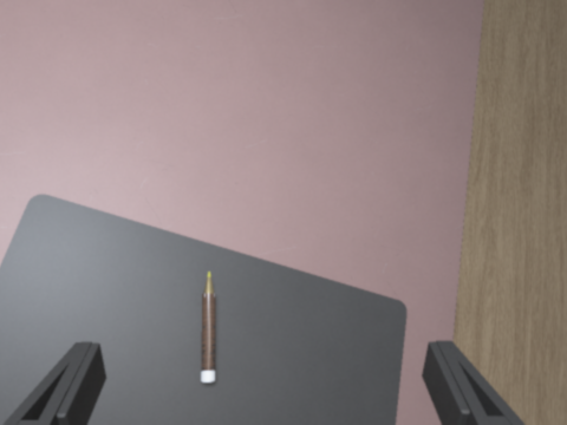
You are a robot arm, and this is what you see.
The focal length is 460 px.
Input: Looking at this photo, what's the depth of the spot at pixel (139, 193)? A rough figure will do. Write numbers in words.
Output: Thirty-eight centimetres
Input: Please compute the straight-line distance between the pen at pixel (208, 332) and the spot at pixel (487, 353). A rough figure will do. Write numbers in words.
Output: One hundred five centimetres
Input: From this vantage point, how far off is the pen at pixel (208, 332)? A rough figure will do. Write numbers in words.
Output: Thirty-six centimetres
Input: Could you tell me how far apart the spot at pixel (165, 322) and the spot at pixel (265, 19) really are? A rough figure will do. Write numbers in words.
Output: Thirty-two centimetres
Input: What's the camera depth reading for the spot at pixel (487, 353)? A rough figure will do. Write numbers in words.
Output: One hundred twenty centimetres
